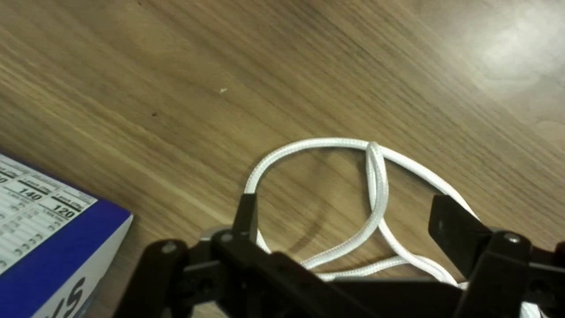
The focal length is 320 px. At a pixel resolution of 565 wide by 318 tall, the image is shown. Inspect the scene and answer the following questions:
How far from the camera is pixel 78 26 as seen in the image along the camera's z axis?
0.600ft

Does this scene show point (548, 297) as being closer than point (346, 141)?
Yes

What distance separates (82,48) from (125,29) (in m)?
0.03

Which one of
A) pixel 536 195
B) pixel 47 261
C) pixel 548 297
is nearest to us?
pixel 548 297

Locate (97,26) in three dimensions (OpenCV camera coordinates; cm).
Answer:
(-10.5, -7.6, 18.3)

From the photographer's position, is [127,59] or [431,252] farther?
[431,252]

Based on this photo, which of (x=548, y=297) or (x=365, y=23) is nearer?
(x=548, y=297)

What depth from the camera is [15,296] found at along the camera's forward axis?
130 mm

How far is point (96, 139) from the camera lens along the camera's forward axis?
8.03 inches

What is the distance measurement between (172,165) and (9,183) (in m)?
0.09

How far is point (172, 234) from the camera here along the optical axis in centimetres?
22.7

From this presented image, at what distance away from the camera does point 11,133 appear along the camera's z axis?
7.92 inches

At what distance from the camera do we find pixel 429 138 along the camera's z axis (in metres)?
0.21

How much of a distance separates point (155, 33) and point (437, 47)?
164 millimetres

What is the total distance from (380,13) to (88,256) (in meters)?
0.21

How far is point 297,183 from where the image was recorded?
0.22 m

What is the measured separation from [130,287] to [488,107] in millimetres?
215

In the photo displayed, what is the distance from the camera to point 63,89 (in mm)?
194

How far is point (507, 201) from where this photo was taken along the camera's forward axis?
0.22 metres

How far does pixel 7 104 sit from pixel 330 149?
0.653 feet

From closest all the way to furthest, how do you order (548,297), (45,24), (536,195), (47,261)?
(548,297), (47,261), (45,24), (536,195)

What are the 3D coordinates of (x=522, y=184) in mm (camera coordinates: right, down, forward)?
(162, 16, 219)

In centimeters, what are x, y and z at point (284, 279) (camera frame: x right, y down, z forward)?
(0.0, 3.2, 8.6)
